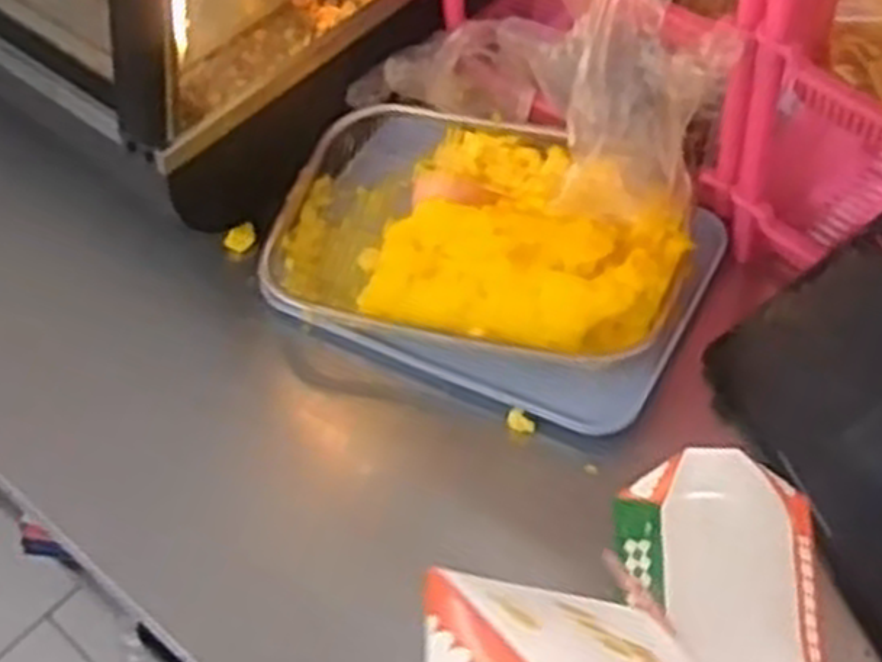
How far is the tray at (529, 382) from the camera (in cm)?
84.8
